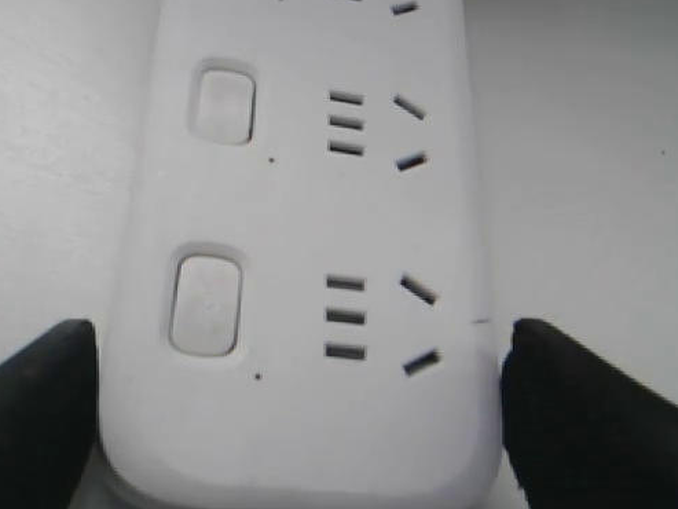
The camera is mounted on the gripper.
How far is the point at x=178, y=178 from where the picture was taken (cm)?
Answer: 12.2
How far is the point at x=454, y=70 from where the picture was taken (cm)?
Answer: 15.0
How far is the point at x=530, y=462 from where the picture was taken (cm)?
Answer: 9.1
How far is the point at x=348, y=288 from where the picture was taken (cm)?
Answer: 12.4
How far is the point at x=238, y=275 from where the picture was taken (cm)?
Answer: 11.9
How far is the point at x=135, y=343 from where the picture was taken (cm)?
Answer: 10.9
